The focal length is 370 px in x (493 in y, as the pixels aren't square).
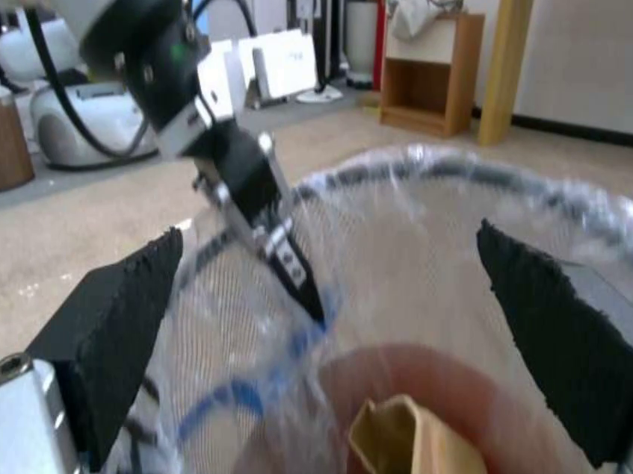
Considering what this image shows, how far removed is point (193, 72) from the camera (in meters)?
0.20

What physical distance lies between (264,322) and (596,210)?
194mm

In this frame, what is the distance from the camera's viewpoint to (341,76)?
2588mm

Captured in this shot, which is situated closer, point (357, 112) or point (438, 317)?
point (438, 317)

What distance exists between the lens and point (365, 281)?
270mm

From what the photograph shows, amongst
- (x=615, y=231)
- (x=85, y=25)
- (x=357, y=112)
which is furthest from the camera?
(x=357, y=112)

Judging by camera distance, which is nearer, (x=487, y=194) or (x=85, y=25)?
(x=85, y=25)

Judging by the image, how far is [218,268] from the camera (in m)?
0.23

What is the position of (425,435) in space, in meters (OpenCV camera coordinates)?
(0.072, 0.099, 0.242)

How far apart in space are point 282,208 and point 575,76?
2.05 m

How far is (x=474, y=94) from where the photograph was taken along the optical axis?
6.255ft

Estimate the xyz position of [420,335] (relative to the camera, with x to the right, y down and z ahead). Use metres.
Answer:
(0.077, 0.055, 0.274)

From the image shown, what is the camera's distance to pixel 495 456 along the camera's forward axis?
0.25 metres

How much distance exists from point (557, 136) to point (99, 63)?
2093 mm

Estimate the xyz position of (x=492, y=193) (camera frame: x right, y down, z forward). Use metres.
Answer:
(0.101, -0.019, 0.214)

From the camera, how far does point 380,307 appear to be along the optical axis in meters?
0.28

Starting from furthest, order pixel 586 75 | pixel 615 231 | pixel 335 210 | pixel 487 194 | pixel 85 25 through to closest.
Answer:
pixel 586 75 > pixel 335 210 > pixel 487 194 > pixel 85 25 > pixel 615 231

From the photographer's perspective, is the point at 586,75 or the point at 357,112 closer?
the point at 586,75

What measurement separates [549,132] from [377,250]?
1.98 metres

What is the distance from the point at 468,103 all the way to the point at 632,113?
678mm

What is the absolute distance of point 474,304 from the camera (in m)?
0.24

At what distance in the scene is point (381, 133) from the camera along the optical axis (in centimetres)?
179.8

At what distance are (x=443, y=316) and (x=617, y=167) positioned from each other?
5.543 feet
